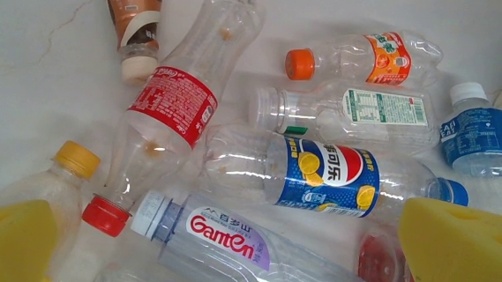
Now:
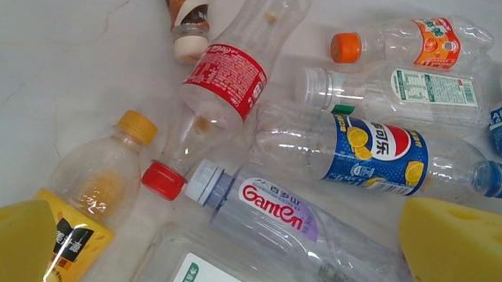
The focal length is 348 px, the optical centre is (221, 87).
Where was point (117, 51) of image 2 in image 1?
[61, 73]
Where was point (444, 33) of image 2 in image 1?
[395, 48]
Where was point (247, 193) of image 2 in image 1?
[195, 224]
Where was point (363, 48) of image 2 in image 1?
[316, 64]
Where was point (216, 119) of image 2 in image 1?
[164, 146]
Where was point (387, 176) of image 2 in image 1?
[339, 201]
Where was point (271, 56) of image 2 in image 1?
[222, 76]
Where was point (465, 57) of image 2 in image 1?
[416, 72]
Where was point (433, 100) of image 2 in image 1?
[384, 120]
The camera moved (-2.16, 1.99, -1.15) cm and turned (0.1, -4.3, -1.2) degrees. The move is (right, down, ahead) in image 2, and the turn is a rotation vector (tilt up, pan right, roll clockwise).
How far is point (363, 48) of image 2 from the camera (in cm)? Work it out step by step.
Match in image 1: (316, 64)
Lens distortion: small
With the camera's turn undone = (316, 64) rotated by (-0.1, 4.3, 1.2) degrees = (345, 66)
Parallax in x = 345 − 363 = -18 px
Pixels from centre = 345 − 221 = 124 px
Depth = (focal length × move right − pixels from centre × move ahead) ÷ parallax = (348 × (-2.16) − 124 × (-1.15)) ÷ (-18) = (-751.68 − (-142.6)) ÷ (-18) = -609.08 ÷ (-18) = 33.8 cm
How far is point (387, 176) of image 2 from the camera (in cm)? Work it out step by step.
Match in image 1: (339, 201)
Lens distortion: small
With the camera's turn undone = (339, 201) rotated by (-0.1, 4.3, 1.2) degrees = (366, 208)
Parallax in y = 208 − 176 = 32 px
Pixels from centre = 208 − 87 = 121 px
Depth = (focal length × move down − pixels from centre × move ahead) ÷ parallax = (348 × 1.99 − 121 × (-1.15)) ÷ 32 = (692.52 − (-139.15)) ÷ 32 = 831.67 ÷ 32 = 26.0 cm
